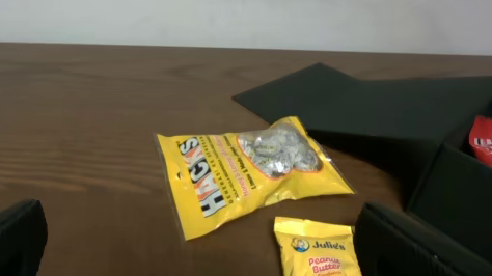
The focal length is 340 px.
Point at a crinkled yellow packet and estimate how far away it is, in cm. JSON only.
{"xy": [235, 171], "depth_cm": 30.1}
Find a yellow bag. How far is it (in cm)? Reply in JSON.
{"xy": [318, 255], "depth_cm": 24.2}
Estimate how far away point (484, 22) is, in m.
0.604
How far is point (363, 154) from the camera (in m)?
0.372
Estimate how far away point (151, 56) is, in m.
0.585
